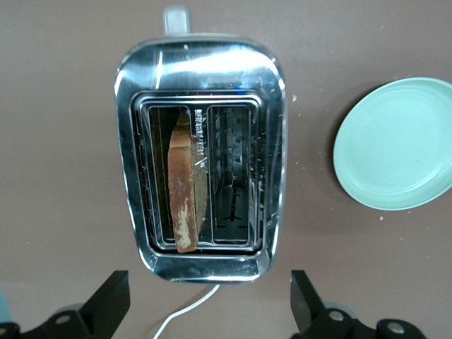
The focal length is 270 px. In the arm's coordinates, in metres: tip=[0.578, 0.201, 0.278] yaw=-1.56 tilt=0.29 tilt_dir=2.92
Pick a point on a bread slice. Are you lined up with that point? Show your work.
Bread slice: pixel (187, 183)
Spot straight below the gripper: (228, 174)
Offset right in the picture ≈ -0.025 m
Offset up in the picture ≈ 0.033 m, after correcting for the viewing angle (in raw pixels, the point is below the landing spot)
Picture right, in the arm's axes = (cos(yaw), sin(yaw)) = (cos(-1.56), sin(-1.56)) = (0.011, -1.000)
Picture up, in the arm's axes = (-sin(yaw), cos(yaw)) = (1.000, 0.011)
Move = offset right · picture right + offset up · picture up = -0.025 · (0.011, -1.000) + 0.033 · (1.000, 0.011) = (0.033, 0.025) m
Target = tip + move = (0.578, 0.201) + (0.033, 0.025) = (0.611, 0.226) m
Length of the move = √(0.033² + 0.025²) = 0.041 m
Lined up (within 0.02 m)? 0.041 ≥ 0.02, so no
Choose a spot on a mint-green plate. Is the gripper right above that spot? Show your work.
Mint-green plate: pixel (393, 152)
Spot straight below the gripper: (228, 174)
Offset right in the picture ≈ 0.245 m
Offset up in the picture ≈ -0.009 m, after correcting for the viewing angle (in raw pixels, the point is above the landing spot)
Picture right, in the arm's axes = (cos(yaw), sin(yaw)) = (cos(-1.56), sin(-1.56)) = (0.011, -1.000)
Picture up, in the arm's axes = (-sin(yaw), cos(yaw)) = (1.000, 0.011)
Move = offset right · picture right + offset up · picture up = 0.245 · (0.011, -1.000) + (-0.009) · (1.000, 0.011) = (-0.006, -0.245) m
Target = tip + move = (0.578, 0.201) + (-0.006, -0.245) = (0.572, -0.044) m
Length of the move = √((-0.006)² + (-0.245)²) = 0.245 m
Lined up (within 0.02 m)? 0.245 ≥ 0.02, so no
